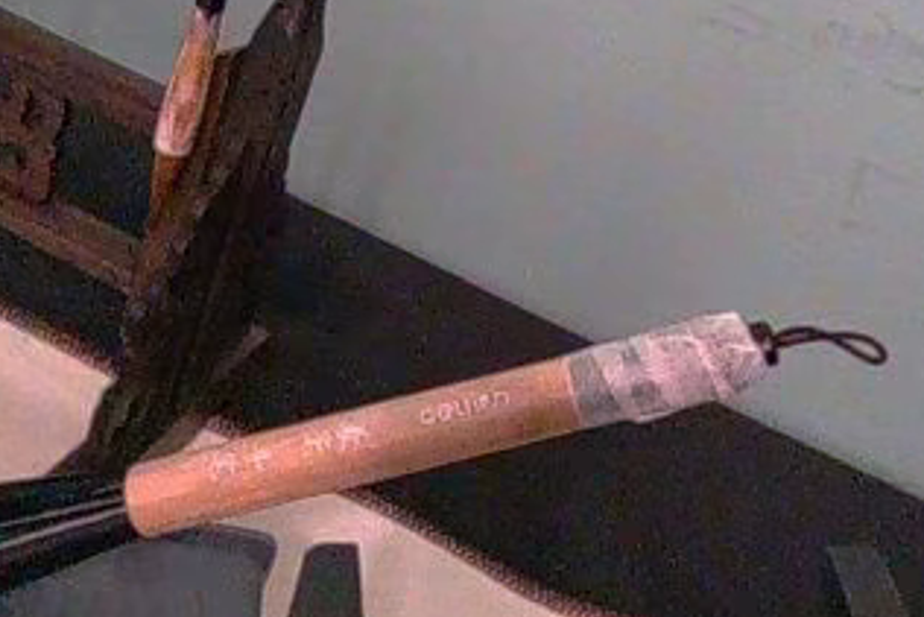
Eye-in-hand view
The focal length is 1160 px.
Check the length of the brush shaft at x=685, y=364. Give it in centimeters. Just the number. 11.5
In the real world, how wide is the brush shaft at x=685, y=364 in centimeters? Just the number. 1.3
